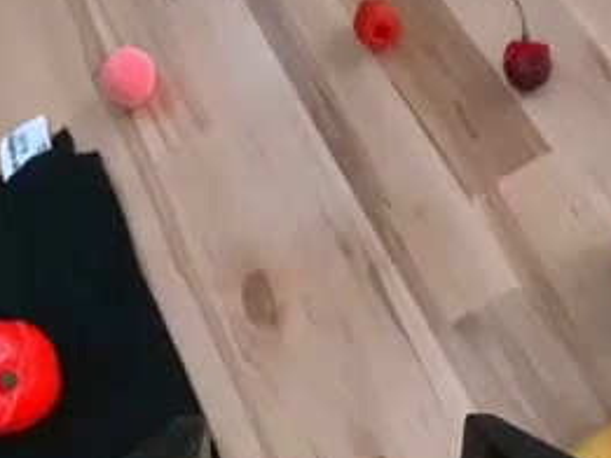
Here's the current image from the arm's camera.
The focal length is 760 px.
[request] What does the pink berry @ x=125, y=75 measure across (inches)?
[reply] roughly 1.3 inches
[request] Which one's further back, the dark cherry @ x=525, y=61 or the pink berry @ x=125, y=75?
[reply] the pink berry
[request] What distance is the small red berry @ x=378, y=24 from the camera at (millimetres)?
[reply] roughly 384 millimetres
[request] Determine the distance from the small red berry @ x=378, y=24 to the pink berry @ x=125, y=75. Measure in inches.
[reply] roughly 5.6 inches
